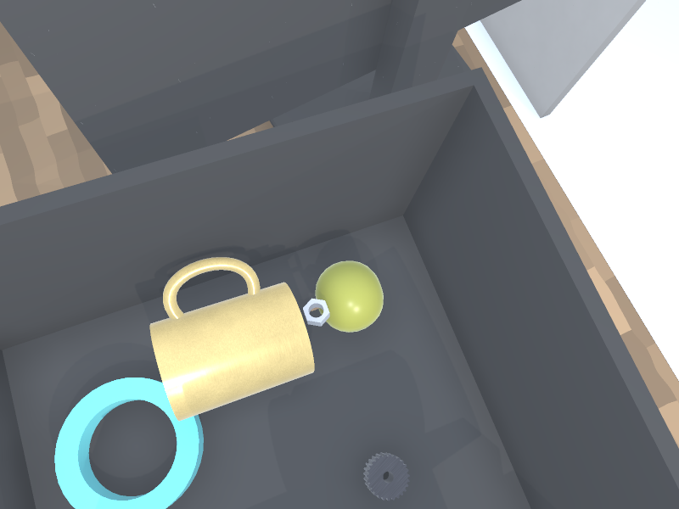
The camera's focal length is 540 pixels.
Input: Need to know the nearer one: the monitor near 227,63 or the gear near 393,479.
Output: the monitor
Input: Give the depth of the nut near 315,304 relative to the camera.
Output: about 44.1 cm
Input: Is the point at 340,340 located more distant from the camera compared to the point at 607,90? (Y/N)
Output: N
Input: Need the farther of the point at 22,180 and the point at 30,435 from the camera.
Output: the point at 22,180
Input: depth of the point at 264,220
Output: about 40.5 cm
Input: Please tell me the depth of the point at 329,56 as seen from the camera.
Output: about 41.4 cm
Input: Using depth, how far is the nut near 315,304 from the gear near 393,479?
Output: about 15.5 cm
Input: Roughly how far is the point at 329,56 from the monitor near 227,63 in the actual scene?
Output: about 9.3 cm
